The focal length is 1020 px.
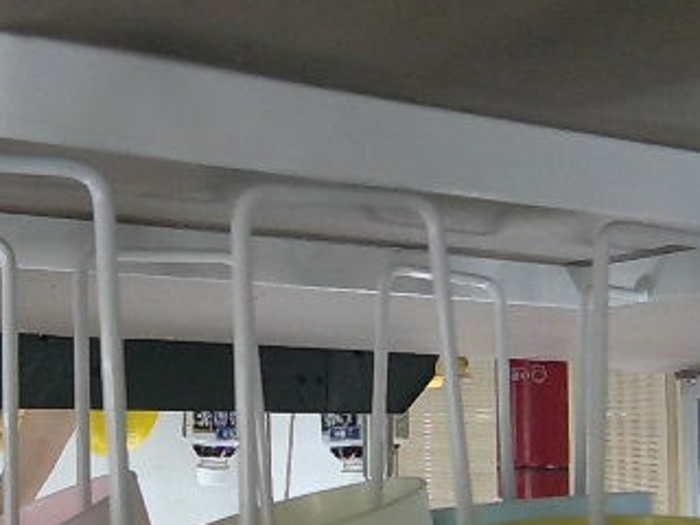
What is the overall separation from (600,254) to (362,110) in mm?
85

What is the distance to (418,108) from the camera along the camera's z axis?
16.8 centimetres

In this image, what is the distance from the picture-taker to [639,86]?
163 millimetres

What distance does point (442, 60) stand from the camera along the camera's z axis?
5.93 inches

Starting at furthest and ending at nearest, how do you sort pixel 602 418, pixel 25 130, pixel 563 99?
pixel 602 418, pixel 563 99, pixel 25 130

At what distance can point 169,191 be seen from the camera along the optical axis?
0.764 ft

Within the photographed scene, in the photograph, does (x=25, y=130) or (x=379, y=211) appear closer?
(x=25, y=130)

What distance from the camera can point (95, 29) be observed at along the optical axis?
13.6cm

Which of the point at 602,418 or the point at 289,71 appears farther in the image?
the point at 602,418

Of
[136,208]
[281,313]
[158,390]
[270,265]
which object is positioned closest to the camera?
[136,208]

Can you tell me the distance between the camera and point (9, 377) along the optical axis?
232 millimetres

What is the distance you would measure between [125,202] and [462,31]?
12.7 cm

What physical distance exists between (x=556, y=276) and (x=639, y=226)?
113 mm

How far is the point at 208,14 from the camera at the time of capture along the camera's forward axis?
0.132 metres

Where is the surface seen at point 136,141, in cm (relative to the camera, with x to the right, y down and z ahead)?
(-3.0, -1.7, 14.3)

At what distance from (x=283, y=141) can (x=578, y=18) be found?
0.046 metres

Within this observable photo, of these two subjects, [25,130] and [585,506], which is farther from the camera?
[585,506]

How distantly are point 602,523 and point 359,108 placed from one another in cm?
10.1

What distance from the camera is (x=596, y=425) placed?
21.4cm

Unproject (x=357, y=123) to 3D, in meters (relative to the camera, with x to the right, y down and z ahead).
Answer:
(0.001, -0.022, 0.162)

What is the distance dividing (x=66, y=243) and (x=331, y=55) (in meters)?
0.139

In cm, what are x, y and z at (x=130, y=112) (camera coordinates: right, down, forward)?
(-3.1, -2.1, 14.3)

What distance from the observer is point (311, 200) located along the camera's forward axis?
0.181m
